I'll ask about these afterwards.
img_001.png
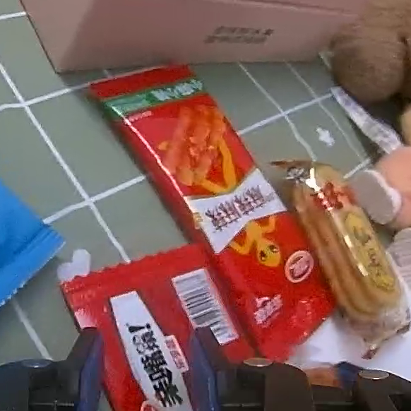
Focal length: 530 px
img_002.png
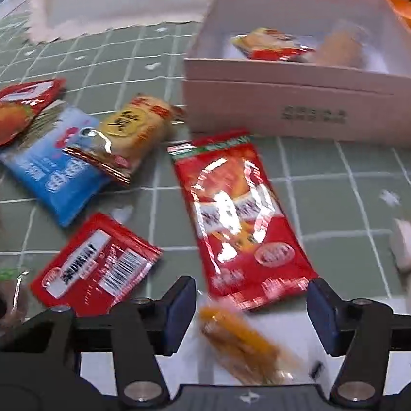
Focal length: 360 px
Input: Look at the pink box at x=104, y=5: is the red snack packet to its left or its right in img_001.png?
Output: Right
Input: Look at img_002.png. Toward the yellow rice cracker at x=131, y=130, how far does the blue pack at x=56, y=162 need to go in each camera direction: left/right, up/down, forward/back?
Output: Right 64 mm / up 21 mm / back 4 mm
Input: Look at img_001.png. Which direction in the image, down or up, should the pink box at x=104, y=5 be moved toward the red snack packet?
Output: Down
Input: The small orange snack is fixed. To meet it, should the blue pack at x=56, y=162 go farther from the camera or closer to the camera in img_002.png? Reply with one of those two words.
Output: Closer
